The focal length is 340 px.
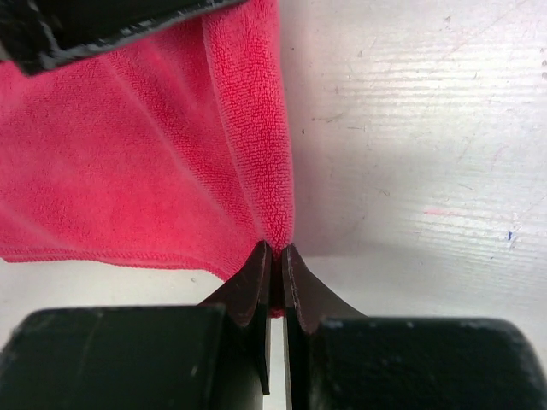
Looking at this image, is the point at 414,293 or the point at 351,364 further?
the point at 414,293

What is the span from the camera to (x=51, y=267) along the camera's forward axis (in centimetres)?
26.3

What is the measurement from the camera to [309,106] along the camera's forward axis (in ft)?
0.58

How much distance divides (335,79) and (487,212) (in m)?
0.10

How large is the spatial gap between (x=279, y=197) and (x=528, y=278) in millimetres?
128

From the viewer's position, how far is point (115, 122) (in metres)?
0.20

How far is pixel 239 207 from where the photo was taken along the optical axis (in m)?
0.18

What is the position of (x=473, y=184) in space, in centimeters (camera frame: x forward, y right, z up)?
(16.1, 9.3, 1.2)

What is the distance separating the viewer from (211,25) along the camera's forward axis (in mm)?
147

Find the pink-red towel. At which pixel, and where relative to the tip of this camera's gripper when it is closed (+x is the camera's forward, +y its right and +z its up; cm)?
(129,163), offset (6.1, -9.4, 4.7)

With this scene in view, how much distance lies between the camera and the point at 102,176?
218 millimetres

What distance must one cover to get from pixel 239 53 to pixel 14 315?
30.2cm

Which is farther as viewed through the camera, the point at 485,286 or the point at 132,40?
the point at 485,286

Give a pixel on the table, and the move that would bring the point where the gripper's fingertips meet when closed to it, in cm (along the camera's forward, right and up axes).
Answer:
(419, 128), offset (1.4, 6.9, 5.8)

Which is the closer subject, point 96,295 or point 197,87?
point 197,87

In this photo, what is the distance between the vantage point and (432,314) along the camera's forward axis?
180 millimetres

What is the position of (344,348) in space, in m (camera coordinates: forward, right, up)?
(0.032, 0.006, -0.013)

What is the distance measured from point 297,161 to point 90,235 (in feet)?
0.50

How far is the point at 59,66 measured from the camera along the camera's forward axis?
0.283 ft
